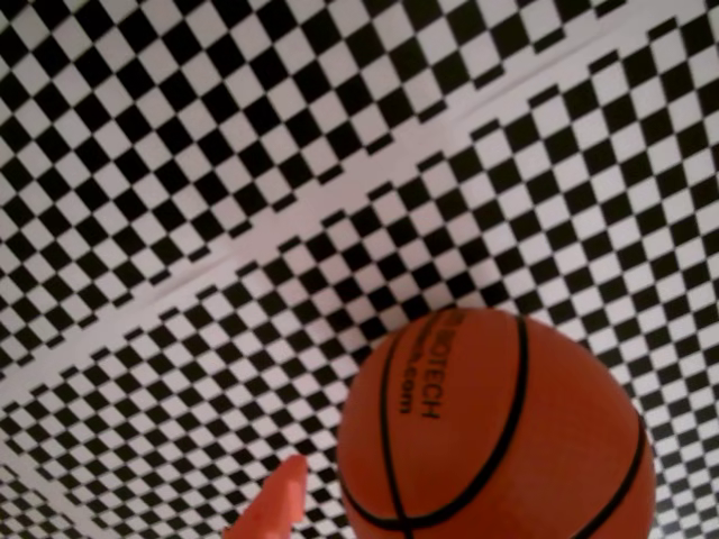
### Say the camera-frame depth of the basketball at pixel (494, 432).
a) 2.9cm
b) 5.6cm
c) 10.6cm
b

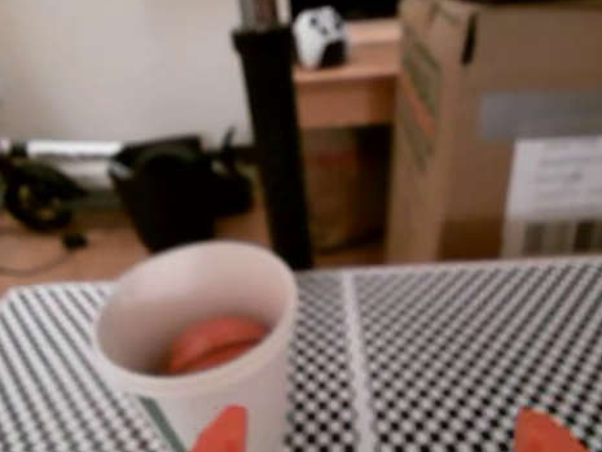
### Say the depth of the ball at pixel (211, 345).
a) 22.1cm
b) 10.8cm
a

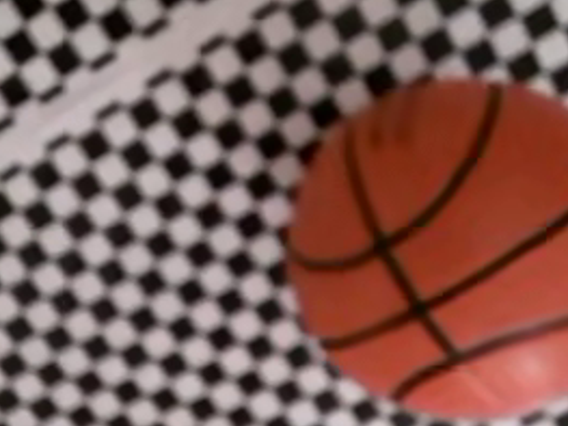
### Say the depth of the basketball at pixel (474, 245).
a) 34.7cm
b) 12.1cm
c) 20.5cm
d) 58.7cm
b

